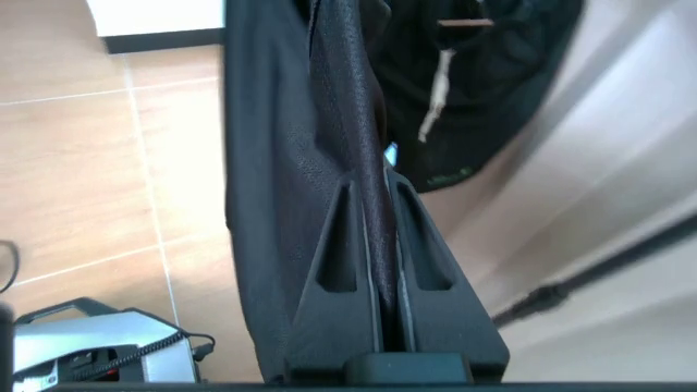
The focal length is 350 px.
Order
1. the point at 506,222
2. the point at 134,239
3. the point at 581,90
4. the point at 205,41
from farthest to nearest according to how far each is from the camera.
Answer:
1. the point at 205,41
2. the point at 134,239
3. the point at 506,222
4. the point at 581,90

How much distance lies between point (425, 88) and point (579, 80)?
28.6cm

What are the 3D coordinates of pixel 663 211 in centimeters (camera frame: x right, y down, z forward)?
(50.4, 2.6, 54.1)

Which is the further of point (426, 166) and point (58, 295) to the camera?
point (58, 295)

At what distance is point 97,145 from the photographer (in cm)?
124.4

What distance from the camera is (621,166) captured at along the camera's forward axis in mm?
566

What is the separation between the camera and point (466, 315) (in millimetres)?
78

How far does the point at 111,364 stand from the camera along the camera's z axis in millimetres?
759

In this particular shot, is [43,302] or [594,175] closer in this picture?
[594,175]

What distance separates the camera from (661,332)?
0.602 metres

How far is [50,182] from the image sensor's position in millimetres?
1145

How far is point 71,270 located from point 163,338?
47.8cm

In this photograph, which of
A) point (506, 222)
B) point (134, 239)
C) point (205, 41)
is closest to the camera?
point (506, 222)

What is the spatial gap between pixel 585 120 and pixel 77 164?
1.453 meters

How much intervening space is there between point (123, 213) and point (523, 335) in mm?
1256

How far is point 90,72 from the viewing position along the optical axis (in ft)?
4.579

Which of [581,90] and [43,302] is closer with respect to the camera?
[581,90]

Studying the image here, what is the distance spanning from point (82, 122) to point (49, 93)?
18.9 centimetres

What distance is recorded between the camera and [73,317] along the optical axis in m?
0.793

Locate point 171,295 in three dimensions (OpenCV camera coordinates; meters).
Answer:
(-0.512, 0.299, 1.044)

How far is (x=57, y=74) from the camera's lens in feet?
4.449

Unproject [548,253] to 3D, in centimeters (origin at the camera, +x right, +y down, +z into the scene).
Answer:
(45.8, 12.9, 77.6)

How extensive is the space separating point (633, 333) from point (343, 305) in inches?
32.36
